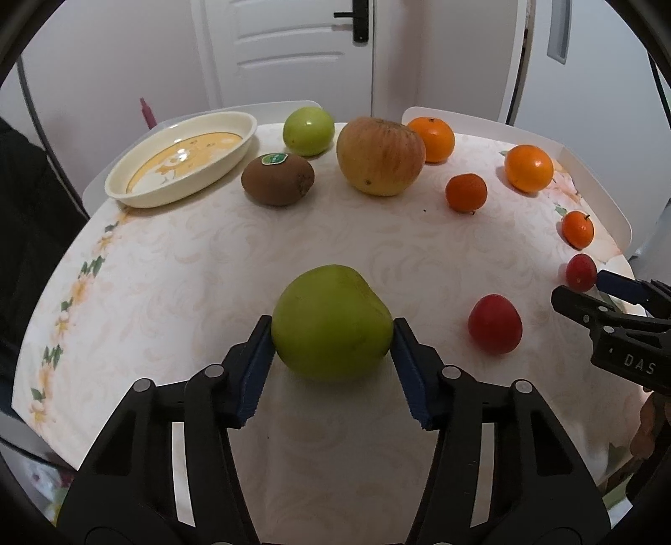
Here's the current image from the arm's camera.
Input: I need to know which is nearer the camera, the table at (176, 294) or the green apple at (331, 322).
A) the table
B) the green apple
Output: B)
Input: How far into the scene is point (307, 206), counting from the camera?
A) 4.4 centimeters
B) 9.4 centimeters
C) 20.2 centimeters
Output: C)
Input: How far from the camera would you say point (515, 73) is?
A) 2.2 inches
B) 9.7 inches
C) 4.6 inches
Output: B)
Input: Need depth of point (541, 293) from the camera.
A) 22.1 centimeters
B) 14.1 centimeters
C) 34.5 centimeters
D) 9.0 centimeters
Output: B)
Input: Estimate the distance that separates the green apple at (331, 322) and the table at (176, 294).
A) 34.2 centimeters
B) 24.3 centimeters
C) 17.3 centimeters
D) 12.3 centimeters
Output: D)
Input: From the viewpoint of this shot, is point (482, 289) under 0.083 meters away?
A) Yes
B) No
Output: B)
